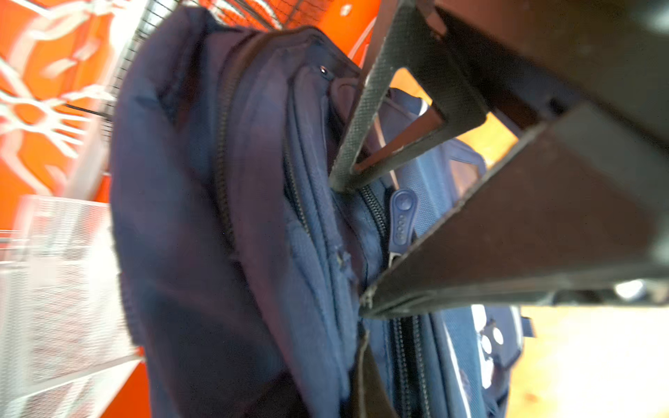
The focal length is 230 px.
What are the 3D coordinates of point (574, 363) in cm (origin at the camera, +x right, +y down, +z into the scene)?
(32.3, 20.9, 32.2)

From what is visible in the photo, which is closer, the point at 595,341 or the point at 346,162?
the point at 346,162

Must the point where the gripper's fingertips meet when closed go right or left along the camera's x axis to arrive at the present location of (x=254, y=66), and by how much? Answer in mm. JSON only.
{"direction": "left", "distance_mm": 32}

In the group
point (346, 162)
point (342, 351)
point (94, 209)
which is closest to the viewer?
point (342, 351)

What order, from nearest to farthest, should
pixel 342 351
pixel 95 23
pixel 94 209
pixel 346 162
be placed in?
pixel 342 351, pixel 346 162, pixel 95 23, pixel 94 209

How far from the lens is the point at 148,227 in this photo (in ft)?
0.221

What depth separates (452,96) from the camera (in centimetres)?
9.8

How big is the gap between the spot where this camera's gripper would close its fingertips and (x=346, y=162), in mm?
70

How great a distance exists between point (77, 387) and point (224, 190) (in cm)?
38.0

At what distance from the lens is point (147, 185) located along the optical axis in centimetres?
6.8

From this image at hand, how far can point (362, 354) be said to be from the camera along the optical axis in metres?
0.064

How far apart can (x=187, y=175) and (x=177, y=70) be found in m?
0.042

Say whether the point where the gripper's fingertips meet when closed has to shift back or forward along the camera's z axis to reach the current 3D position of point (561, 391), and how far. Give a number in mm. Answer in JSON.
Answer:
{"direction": "forward", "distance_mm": 231}

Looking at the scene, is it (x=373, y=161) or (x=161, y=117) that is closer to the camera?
(x=161, y=117)

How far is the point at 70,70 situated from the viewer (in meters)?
0.307

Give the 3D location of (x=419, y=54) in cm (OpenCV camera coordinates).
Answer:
(2.9, -5.0, 8.5)

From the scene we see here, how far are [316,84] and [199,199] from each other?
73mm

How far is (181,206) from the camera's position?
2.70 inches

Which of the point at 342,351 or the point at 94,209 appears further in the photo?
the point at 94,209

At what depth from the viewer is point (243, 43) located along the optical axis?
0.310ft

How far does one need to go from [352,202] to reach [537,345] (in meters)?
0.415

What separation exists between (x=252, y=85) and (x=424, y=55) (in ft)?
0.210

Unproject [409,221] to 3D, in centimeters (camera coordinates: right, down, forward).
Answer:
(3.4, 0.9, 11.5)

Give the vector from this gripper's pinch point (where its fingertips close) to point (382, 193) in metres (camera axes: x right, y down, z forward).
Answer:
(0.024, -0.055, 0.030)

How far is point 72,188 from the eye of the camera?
0.367 m

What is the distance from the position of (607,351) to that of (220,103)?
50.2 cm

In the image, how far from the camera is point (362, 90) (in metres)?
0.090
